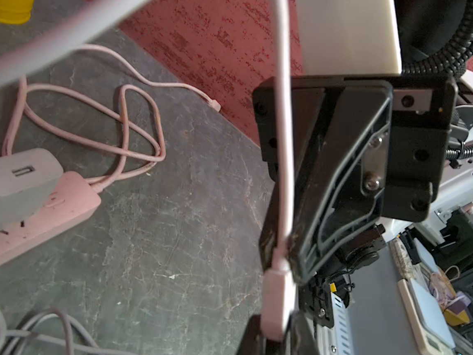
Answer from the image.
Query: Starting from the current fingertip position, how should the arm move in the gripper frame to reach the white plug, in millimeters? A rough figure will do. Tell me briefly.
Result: It's 1 mm to the left, 15 mm up and 3 mm back.
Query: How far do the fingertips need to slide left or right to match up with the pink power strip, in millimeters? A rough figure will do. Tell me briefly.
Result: 199 mm to the left, roughly.
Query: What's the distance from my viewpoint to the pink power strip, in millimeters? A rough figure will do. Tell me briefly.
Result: I'd say 260 mm.
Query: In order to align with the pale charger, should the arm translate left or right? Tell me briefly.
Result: left
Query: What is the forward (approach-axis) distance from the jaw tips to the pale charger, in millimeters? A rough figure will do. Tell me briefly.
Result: About 97 mm.
